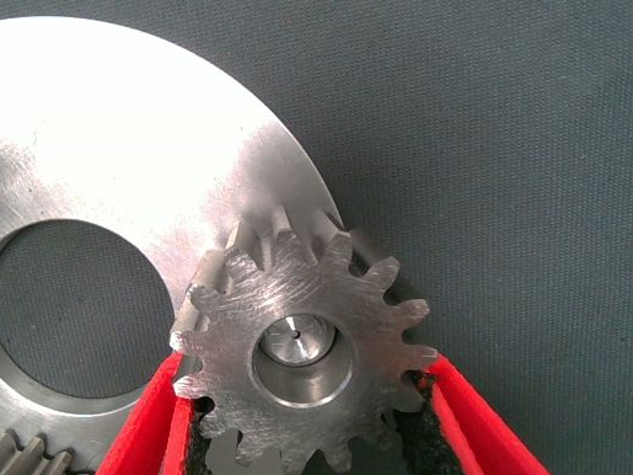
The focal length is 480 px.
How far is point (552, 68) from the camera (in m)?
0.104
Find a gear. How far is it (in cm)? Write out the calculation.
Location: (300, 389)
Edge pixels: (194, 282), (391, 408)
Size in pixels = √((391 - 194)² + (408 - 282)²) = 234 px
Physical size ≈ 3.7 cm
Depth = focal length · physical size / size in pixels = 480 · 3.7 / 234 = 7.6 cm
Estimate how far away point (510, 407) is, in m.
0.124
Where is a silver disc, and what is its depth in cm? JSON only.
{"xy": [112, 129], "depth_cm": 10.2}
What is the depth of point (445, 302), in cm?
11.7
